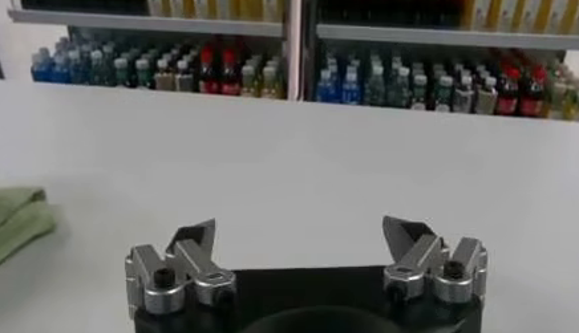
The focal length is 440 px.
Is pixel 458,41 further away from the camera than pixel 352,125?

Yes.

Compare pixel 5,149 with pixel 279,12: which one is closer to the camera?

Pixel 5,149.

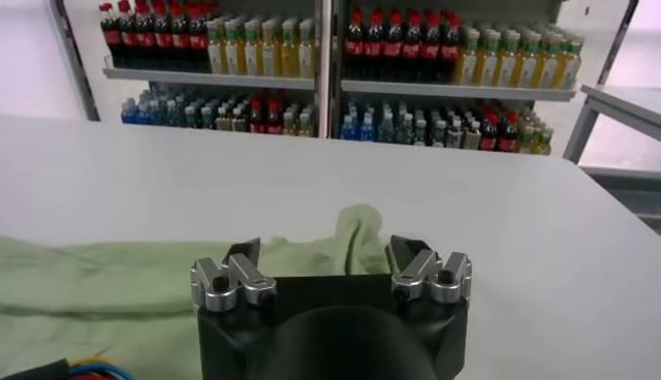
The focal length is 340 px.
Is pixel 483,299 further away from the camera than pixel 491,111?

No.

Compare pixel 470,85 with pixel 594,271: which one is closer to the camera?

Pixel 594,271.

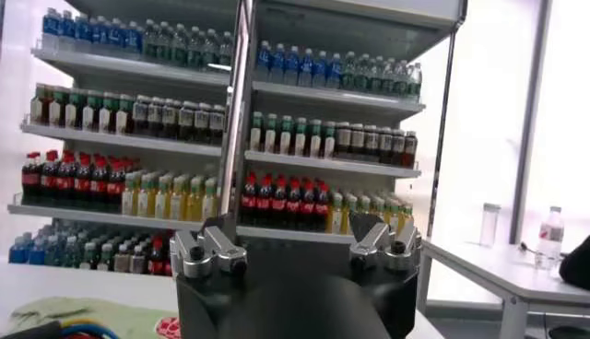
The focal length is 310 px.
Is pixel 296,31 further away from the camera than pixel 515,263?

Yes.

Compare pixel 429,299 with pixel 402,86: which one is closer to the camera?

Pixel 402,86.

